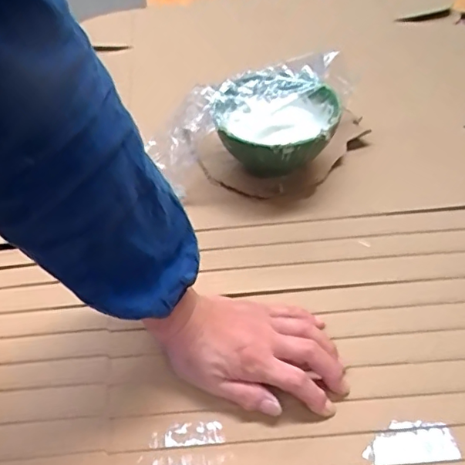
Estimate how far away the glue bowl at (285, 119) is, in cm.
58.4
